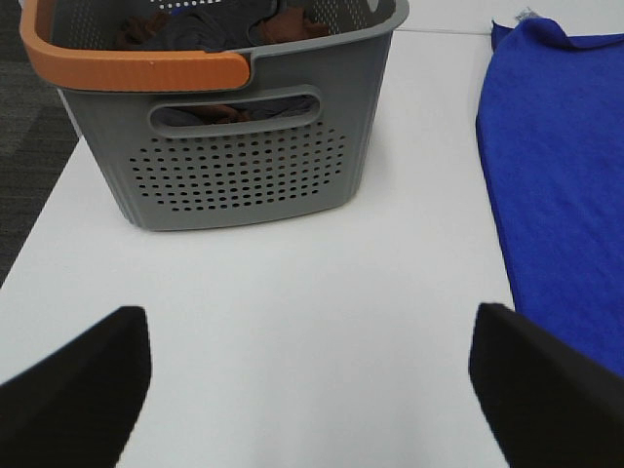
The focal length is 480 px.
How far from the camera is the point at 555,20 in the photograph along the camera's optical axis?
710 millimetres

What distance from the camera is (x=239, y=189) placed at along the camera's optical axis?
408 mm

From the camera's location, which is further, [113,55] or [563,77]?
[563,77]

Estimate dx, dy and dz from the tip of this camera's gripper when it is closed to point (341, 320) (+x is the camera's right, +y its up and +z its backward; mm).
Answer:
(26, -56, -273)

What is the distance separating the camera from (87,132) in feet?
1.14

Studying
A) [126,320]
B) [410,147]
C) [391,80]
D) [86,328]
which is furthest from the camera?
[391,80]

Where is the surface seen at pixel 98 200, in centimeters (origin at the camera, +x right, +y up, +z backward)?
(-20.6, 1.2, -47.3)

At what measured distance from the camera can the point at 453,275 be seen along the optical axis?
424 millimetres

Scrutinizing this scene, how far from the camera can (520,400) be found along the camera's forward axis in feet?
0.32

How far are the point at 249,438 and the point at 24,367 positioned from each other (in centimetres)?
18.0

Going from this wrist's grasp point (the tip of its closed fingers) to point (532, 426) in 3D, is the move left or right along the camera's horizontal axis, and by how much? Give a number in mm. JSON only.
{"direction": "right", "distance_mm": 43}

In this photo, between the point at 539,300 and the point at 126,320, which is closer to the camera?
the point at 126,320

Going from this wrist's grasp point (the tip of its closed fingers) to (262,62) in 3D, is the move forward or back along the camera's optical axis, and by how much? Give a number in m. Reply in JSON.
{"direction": "forward", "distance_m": 0.183}

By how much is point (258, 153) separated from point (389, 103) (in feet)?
0.85

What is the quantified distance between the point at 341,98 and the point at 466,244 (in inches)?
7.45

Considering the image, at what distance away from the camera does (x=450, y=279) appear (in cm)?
42.2

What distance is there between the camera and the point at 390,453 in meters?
0.33

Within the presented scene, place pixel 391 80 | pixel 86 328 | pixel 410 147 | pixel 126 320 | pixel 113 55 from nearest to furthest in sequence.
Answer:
pixel 126 320 < pixel 113 55 < pixel 86 328 < pixel 410 147 < pixel 391 80

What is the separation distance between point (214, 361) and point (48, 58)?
23.6cm

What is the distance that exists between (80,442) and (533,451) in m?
0.08

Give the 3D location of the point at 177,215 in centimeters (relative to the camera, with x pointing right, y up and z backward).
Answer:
(-11.7, -0.3, -42.7)

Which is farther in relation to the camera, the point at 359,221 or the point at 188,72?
the point at 359,221

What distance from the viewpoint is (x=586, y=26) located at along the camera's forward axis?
0.70 metres

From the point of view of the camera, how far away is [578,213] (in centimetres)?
47.1

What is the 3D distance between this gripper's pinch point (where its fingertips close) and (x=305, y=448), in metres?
0.25

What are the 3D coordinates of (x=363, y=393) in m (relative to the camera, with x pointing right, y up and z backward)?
(0.039, -0.133, -0.357)

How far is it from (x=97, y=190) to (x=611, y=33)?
2.338 ft
